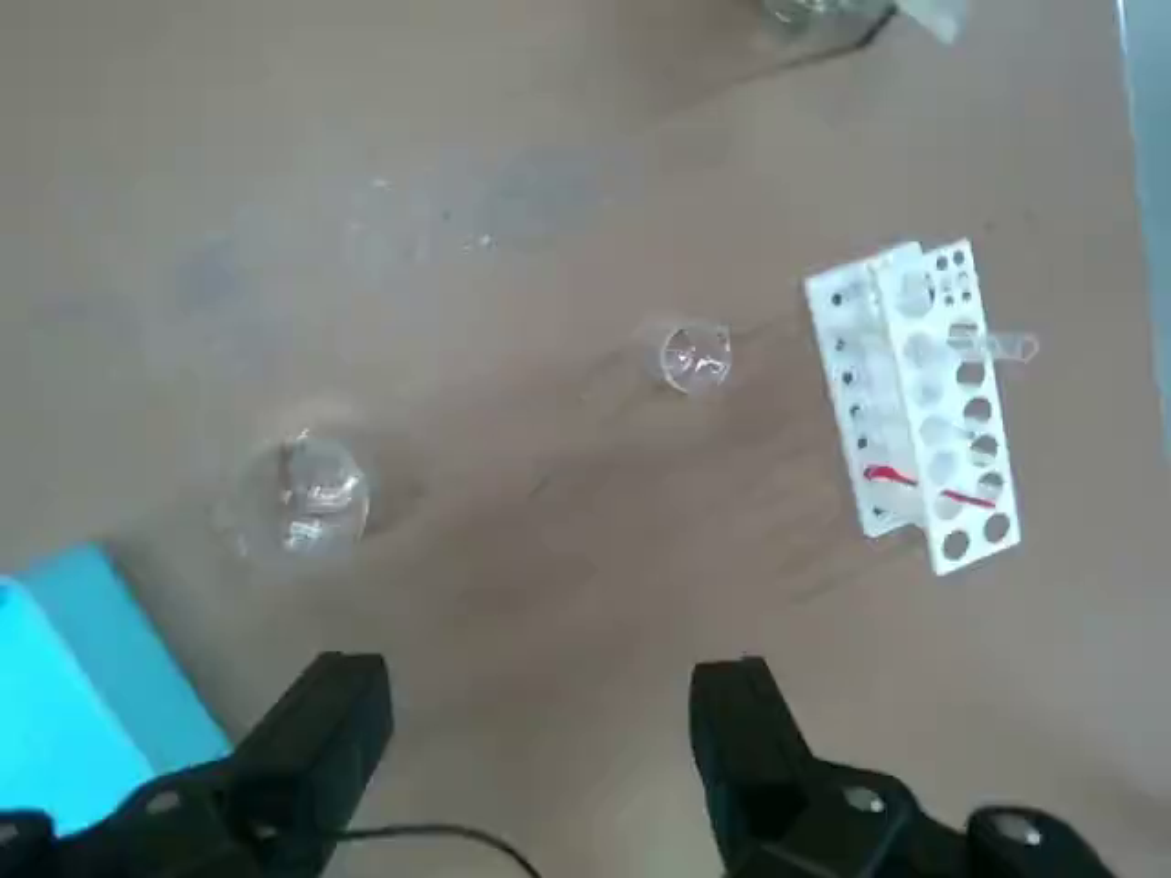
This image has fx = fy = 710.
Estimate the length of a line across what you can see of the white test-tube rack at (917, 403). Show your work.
Physical size ≈ 11.8 cm
Edge pixels: (839, 429), (996, 392)
Apparent size = √((996 − 839)² + (429 − 392)²) = 161 px
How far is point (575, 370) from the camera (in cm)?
51.4
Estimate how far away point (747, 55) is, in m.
0.499
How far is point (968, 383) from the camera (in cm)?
48.9
